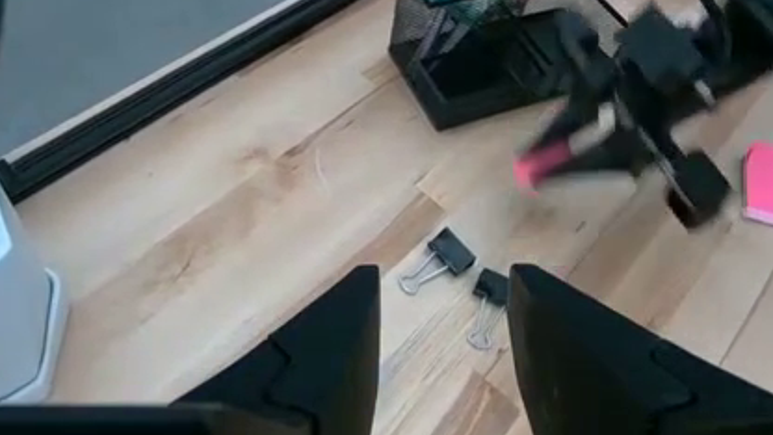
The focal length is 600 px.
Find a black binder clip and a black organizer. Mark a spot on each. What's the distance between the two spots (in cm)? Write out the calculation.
Black binder clip: at (450, 251), depth ≈ 45.5 cm
Black organizer: at (484, 71), depth ≈ 53.7 cm
Offset in the image plane ≈ 15.7 cm
Depth offset = 53.7 - 45.5 = 8.2 cm
Straight-line distance = √(offset in the image plane² + depth offset²) = √(15.7² + 8.2²) = 17.7 cm
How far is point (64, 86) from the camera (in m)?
1.542
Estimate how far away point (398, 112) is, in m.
0.532
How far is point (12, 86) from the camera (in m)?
1.517
